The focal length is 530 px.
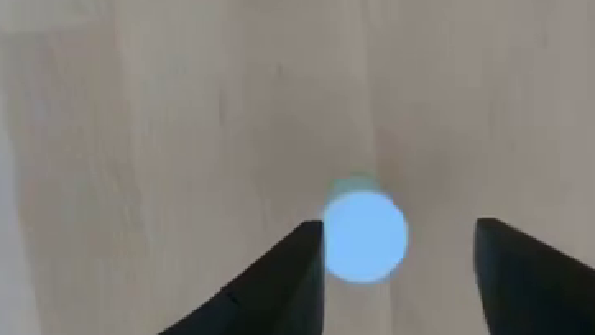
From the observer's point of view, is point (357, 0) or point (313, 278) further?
point (357, 0)

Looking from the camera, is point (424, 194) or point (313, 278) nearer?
point (313, 278)

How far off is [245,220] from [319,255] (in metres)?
0.130

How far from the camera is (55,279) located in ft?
0.744

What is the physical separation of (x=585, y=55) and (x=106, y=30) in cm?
19.1

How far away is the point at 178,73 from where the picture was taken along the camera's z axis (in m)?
0.215

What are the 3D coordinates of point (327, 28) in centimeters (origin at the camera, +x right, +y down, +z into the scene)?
(1.2, -5.5, 21.0)

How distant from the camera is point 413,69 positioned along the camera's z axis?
209mm

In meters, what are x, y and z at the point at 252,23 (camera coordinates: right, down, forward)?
(-0.017, -0.057, 0.212)

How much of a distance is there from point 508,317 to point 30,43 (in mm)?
205

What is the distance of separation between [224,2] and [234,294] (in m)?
0.161

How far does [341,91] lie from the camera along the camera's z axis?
0.212 meters

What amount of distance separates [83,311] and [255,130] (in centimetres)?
10.2

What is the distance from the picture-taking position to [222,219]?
0.722 ft

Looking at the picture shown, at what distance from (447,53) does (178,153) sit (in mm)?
114

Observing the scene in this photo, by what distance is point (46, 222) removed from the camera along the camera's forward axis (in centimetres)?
22.5

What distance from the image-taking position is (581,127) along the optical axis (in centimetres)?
20.7

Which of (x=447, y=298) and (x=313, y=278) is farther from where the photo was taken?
(x=447, y=298)

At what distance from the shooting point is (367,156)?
21.4 centimetres

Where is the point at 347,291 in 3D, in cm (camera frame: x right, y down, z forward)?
(2.1, 5.1, 22.0)

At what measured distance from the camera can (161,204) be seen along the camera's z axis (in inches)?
8.70
